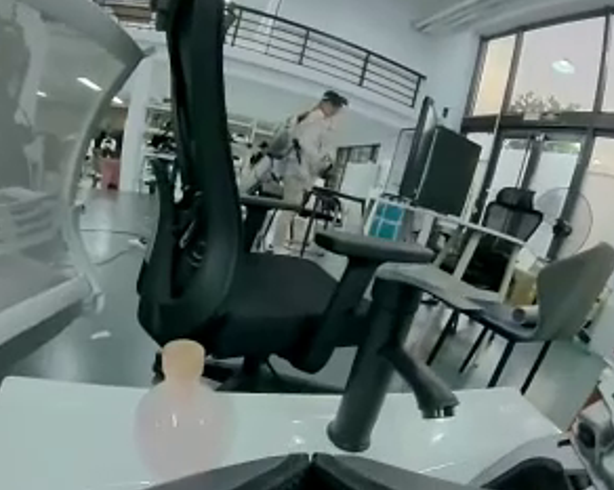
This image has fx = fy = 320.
Guess how far the mezzanine railing located at column 320, row 41 is from the lens.
531 centimeters

Using depth, how far is the spot at pixel column 282, row 80 from the mezzanine railing located at column 320, row 41?
106 centimeters

Tell me the distance from the viewpoint to the spot at pixel column 99, row 179.
481 centimeters

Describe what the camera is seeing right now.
A tilted view over a white tabletop with a translucent rounded container and a dark cylindrical object on it, with office chairs, desks, a standing person and tall windows in a bright workspace behind.

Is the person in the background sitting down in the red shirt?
No, the person is standing and wearing light-coloured clothes.

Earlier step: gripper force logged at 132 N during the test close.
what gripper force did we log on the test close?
132 N

Depth reading at the spot at pixel column 282, row 80?
524 centimeters

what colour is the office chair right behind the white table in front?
The office chair is black.

